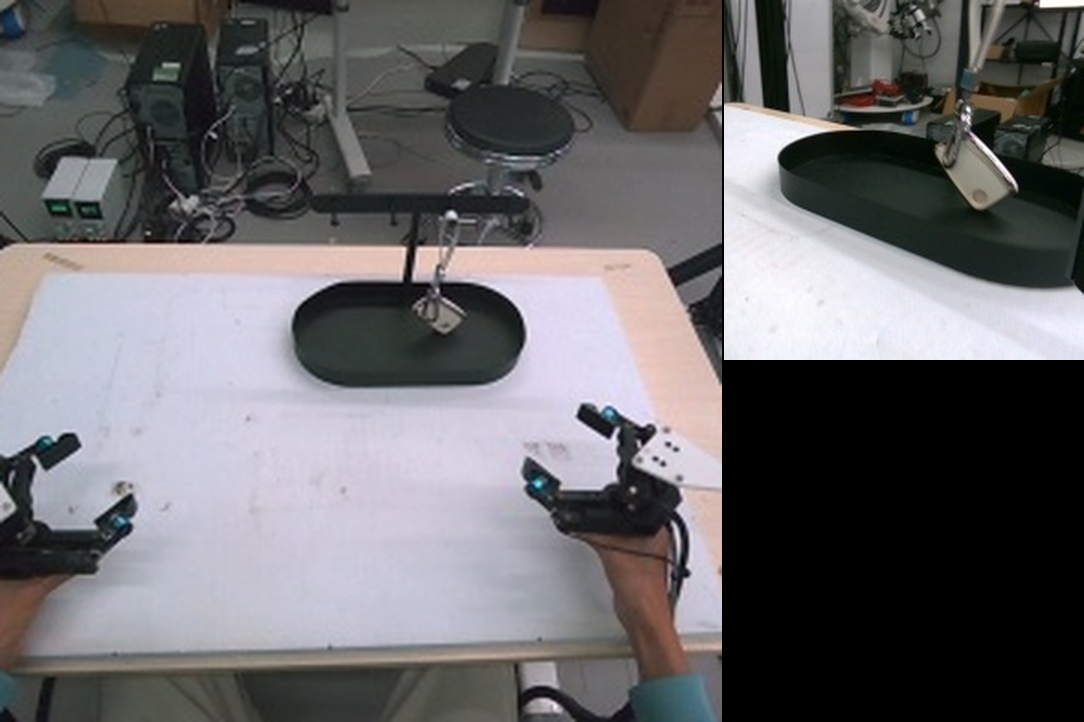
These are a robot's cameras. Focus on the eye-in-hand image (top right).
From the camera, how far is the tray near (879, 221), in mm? Approximately 291 mm.
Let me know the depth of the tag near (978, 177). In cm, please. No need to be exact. 33 cm from the camera.
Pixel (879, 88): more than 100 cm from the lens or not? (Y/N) Y
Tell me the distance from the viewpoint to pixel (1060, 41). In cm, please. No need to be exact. Estimated at 284 cm.
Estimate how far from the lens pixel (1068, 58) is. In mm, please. It's roughly 2861 mm from the lens.
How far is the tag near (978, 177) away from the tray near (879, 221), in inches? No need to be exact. 4 in or so.
